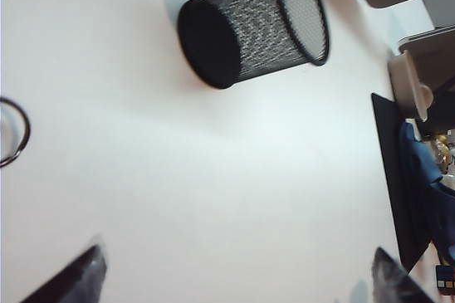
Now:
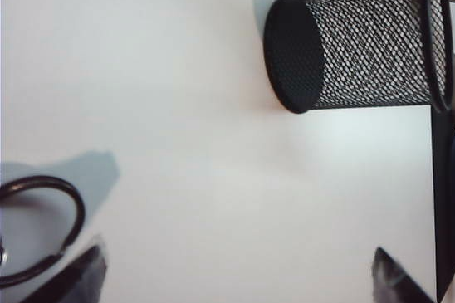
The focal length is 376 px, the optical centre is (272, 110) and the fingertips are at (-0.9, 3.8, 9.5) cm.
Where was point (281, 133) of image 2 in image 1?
[207, 105]
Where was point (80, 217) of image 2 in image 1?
[27, 131]
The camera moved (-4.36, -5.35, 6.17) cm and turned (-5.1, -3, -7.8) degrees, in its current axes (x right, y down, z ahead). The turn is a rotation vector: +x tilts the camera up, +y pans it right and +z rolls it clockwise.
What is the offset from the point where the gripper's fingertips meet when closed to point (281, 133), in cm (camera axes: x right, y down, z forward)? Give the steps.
In image 1: (207, 105)
Lens distortion: small
Corrected for the turn = (207, 105) rotated by (5.1, 3, 7.8) degrees = (230, 64)
Disparity in y = 64 - 133 = -69 px
Pixels from centre = 64 - 110 = -46 px
Depth = (focal length * move down - pixels from centre * move ahead) / disparity = (376 * (-5.35) - (-46) * 6.17) / (-69) = (-2011.6 - (-283.82)) / (-69) = -1727.78 / (-69) = 25.0 cm
Right of the camera = (x - centre x) * depth / focal length = (281 - 272) * 25.0 / 376 = 0.6 cm
Down from the camera = (y - centre y) * depth / focal length = (133 - 110) * 25.0 / 376 = 1.5 cm
From the fingertips = (right, down, depth) - fingertips = (0.6, 1.5, 25.0) - (-0.9, 3.8, 9.5) = (1.5, -2.3, 15.5) cm
If I closed now, would that point be between the fingertips? no
